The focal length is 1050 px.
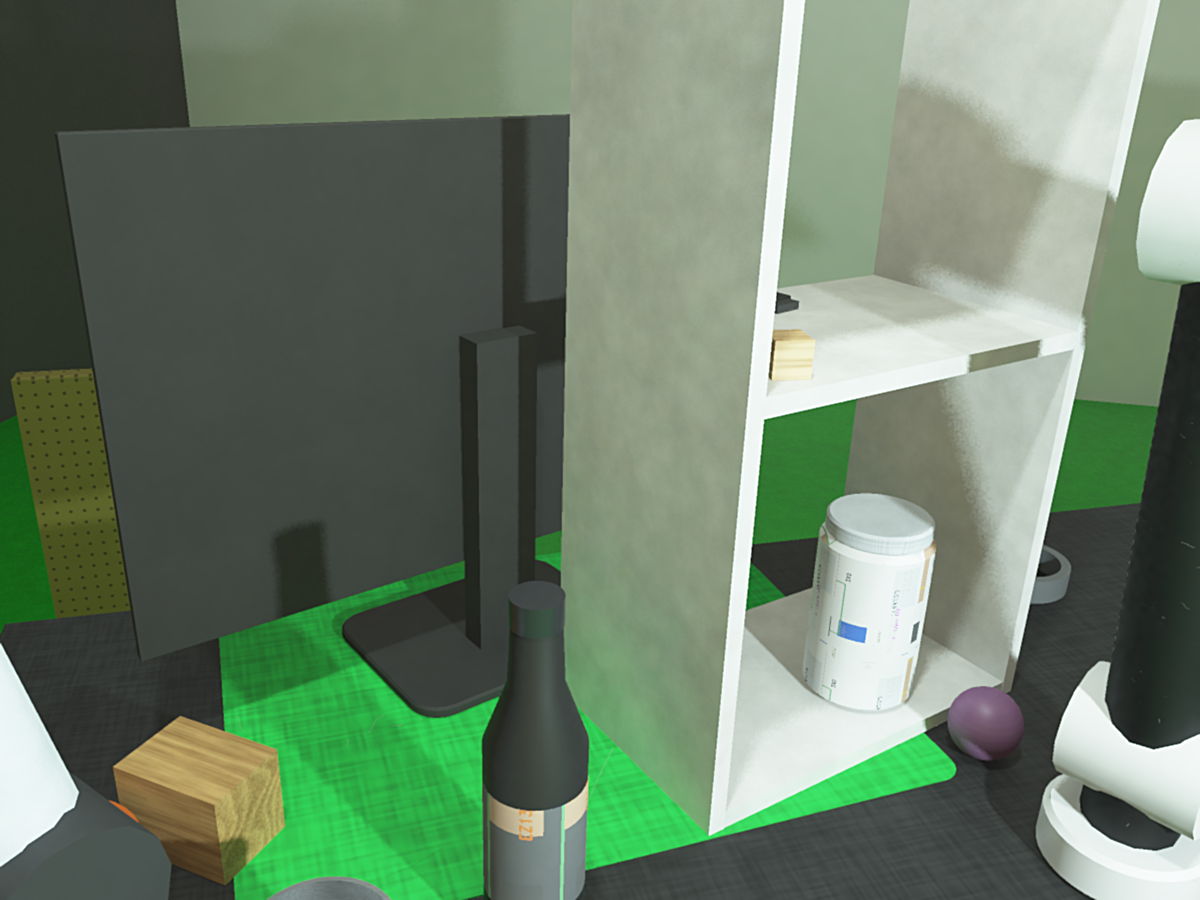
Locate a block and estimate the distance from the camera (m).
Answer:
[791, 355], 0.625 m

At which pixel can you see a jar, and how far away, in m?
(868, 601), 0.784 m

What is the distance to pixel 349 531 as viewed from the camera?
2.646 feet

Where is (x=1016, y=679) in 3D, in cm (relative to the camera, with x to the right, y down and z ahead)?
(35.5, 19.6, 89.9)

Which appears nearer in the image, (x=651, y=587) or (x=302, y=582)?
(x=651, y=587)

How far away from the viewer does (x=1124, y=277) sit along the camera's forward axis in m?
3.710

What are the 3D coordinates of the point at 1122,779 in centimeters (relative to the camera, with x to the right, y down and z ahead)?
(32.2, 20.3, 64.9)

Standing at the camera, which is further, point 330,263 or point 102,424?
point 330,263

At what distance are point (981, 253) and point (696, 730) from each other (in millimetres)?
422

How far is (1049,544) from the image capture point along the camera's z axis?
3.727 feet

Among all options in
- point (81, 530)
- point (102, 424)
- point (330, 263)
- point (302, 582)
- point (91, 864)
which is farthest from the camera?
point (81, 530)

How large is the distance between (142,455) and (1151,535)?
2.019 ft

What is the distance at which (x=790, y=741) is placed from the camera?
2.589 ft

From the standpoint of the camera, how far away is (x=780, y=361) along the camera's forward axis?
2.053 feet

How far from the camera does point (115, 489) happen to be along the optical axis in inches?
26.99

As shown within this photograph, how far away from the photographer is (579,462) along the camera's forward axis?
76.6 centimetres

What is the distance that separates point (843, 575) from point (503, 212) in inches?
14.75

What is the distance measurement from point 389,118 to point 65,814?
3.885 metres

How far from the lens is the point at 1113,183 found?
2.355 feet
